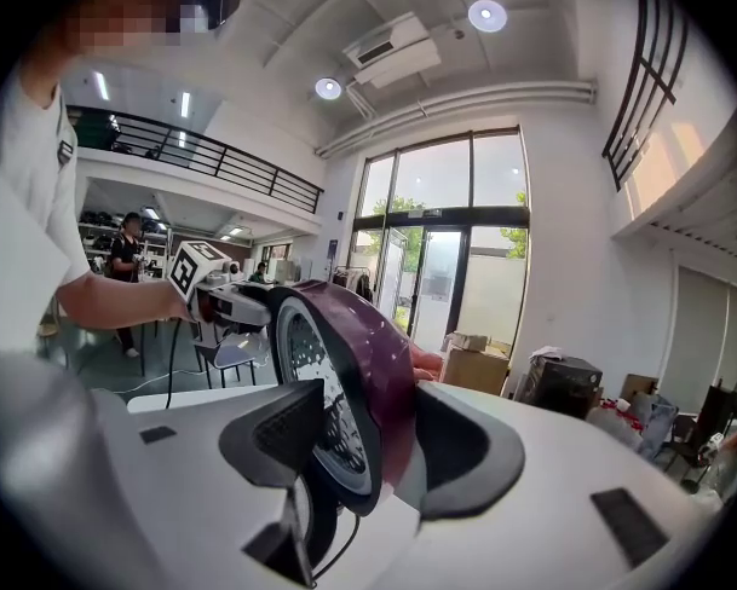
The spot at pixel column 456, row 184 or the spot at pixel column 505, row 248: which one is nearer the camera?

the spot at pixel column 505, row 248

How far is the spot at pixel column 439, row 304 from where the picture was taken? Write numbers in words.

ten feet

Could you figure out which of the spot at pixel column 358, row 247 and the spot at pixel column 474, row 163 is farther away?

the spot at pixel column 358, row 247

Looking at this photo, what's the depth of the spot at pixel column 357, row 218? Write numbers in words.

fourteen feet

